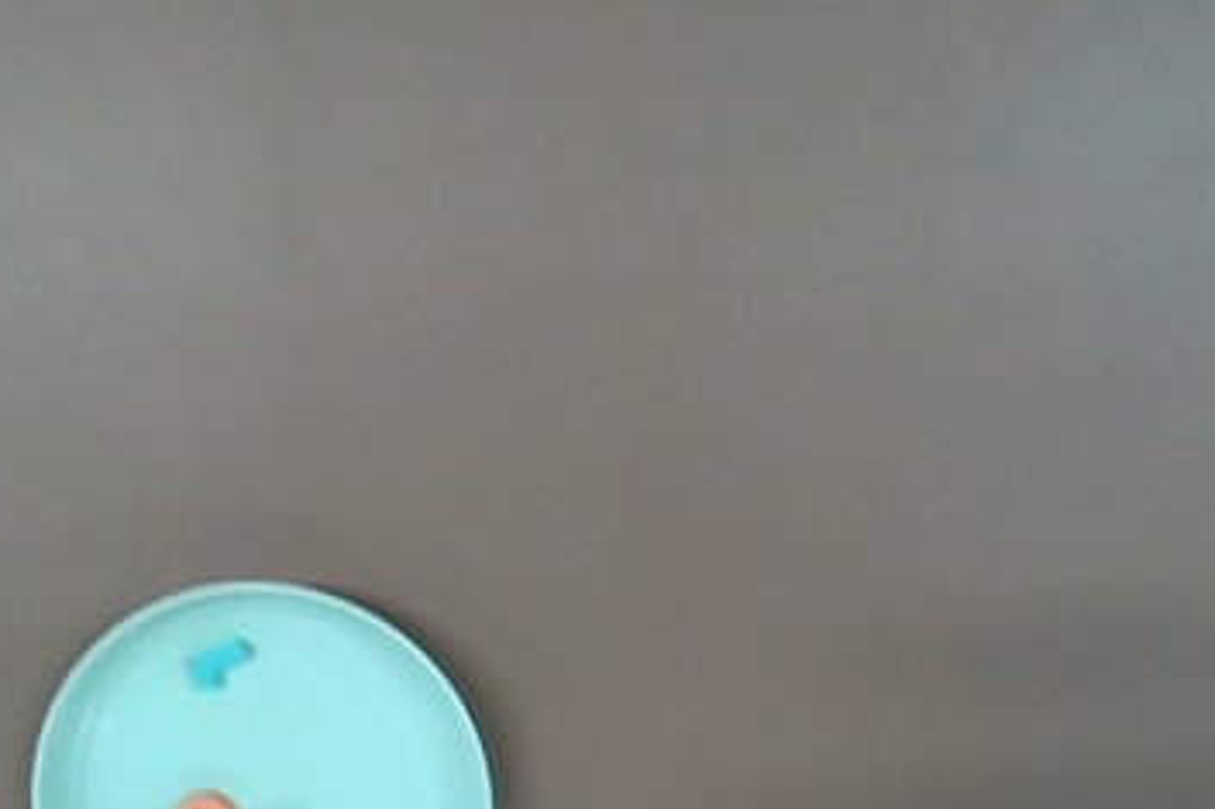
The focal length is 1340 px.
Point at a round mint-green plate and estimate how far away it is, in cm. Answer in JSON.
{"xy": [332, 731], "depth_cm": 58.4}
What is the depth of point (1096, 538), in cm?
57.1
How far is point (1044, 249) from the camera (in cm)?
55.2
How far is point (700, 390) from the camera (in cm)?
56.4
